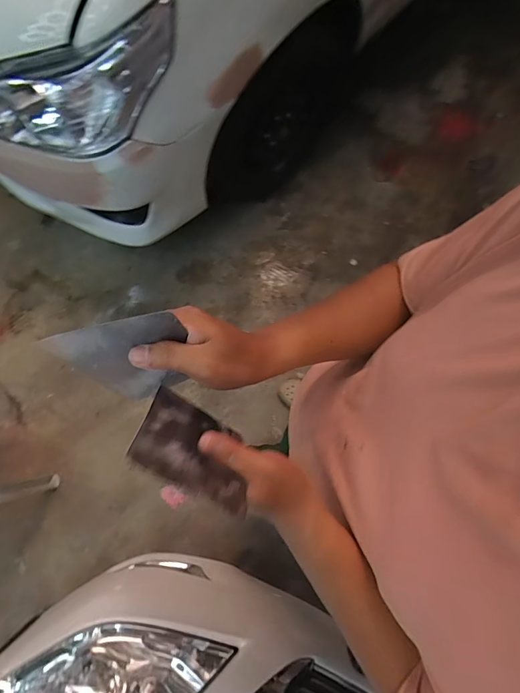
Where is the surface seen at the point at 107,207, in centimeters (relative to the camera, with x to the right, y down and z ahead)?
(-45.8, -42.0, 117.5)

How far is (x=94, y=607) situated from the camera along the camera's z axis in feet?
2.886

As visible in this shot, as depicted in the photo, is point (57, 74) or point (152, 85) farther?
point (152, 85)

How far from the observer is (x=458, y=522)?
260mm

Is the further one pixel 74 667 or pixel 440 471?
pixel 74 667

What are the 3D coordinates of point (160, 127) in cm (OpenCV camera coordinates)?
(-30.7, -67.7, 120.6)

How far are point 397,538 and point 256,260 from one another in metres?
1.499

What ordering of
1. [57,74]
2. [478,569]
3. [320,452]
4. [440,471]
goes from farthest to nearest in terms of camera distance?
[57,74] > [320,452] > [440,471] > [478,569]

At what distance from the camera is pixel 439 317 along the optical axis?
328 millimetres

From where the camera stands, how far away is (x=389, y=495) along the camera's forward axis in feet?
1.059

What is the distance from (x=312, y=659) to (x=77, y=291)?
1.491 m

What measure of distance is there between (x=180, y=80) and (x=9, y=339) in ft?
4.066

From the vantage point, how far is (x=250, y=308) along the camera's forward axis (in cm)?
166.0

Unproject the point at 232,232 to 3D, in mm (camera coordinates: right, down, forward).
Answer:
(-117, -493, 1688)

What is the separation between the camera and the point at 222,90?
1246 mm

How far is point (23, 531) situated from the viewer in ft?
4.856

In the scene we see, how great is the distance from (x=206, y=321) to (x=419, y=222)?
178.1 cm

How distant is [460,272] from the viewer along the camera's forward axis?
315 mm

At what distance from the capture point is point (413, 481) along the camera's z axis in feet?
0.987

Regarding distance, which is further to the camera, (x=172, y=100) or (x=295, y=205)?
(x=295, y=205)

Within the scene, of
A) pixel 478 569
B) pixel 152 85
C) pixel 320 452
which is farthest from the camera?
pixel 152 85

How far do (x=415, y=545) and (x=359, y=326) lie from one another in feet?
0.698

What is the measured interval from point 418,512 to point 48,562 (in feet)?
5.498
